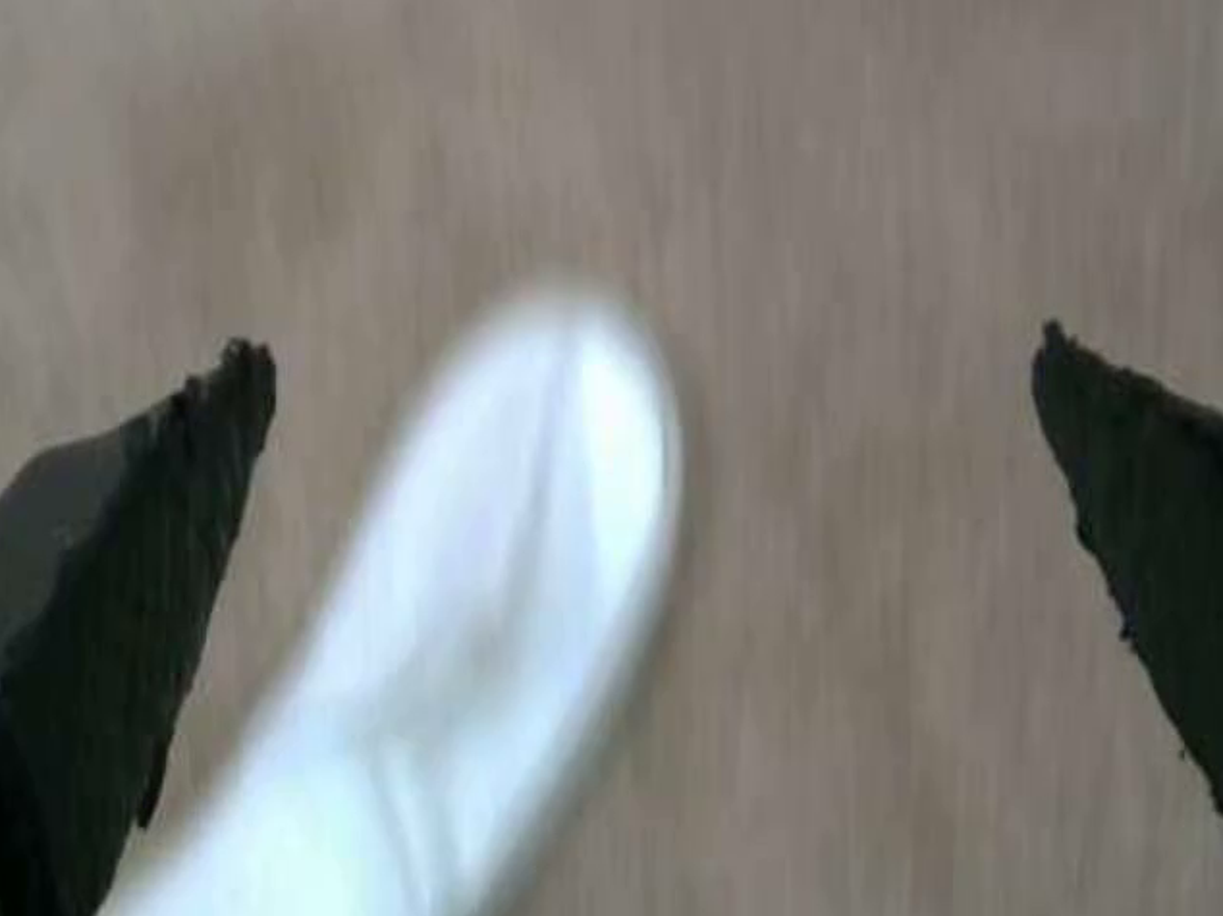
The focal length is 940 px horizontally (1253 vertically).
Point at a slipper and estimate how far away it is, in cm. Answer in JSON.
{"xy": [392, 787], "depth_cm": 27.2}
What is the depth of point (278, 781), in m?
0.278
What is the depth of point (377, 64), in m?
0.526
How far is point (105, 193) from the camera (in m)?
0.500
